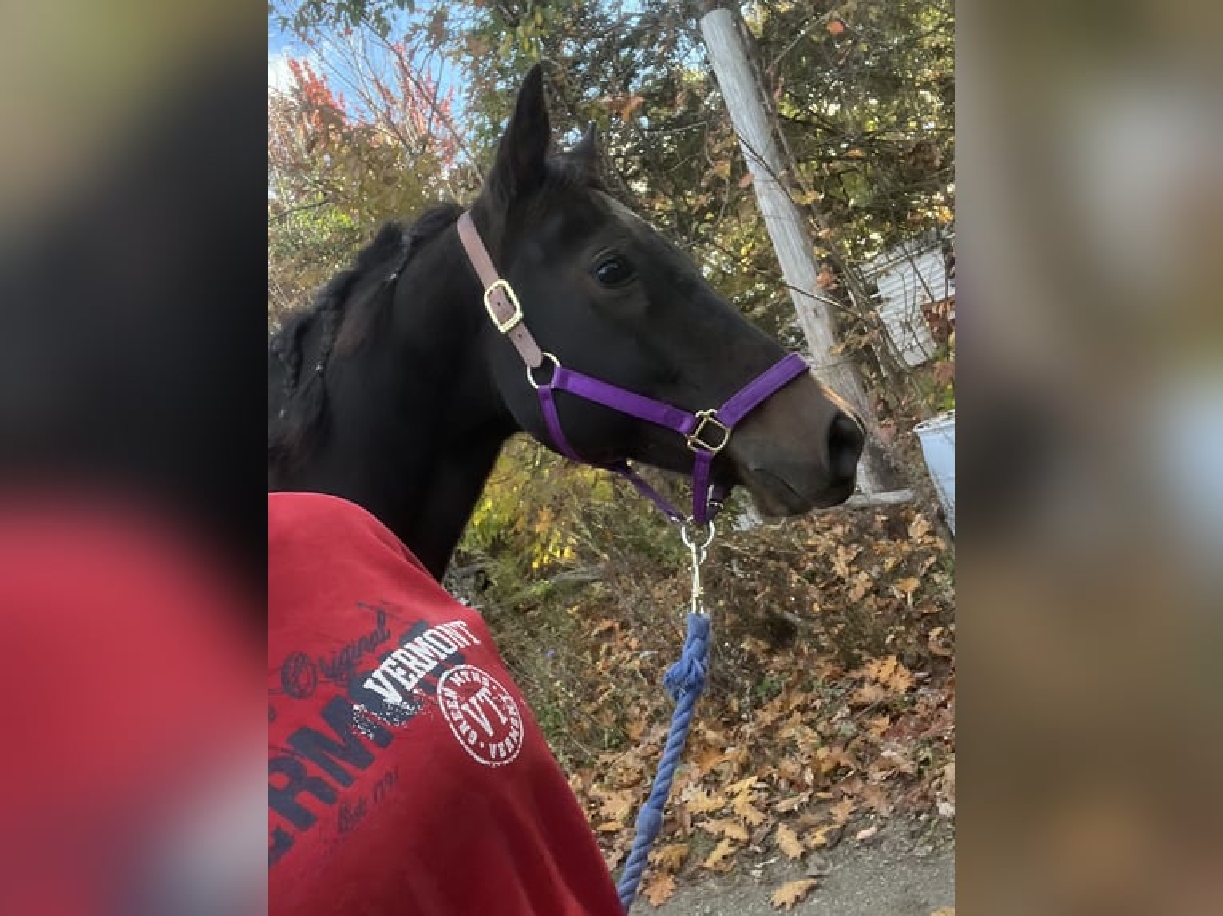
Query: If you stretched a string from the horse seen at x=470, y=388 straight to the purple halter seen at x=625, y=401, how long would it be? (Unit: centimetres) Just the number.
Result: 27.4
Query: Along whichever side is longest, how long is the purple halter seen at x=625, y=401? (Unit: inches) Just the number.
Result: 21.6
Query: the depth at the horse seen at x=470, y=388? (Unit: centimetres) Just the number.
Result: 200.9
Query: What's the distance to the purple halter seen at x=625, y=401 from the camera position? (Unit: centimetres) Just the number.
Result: 193.2
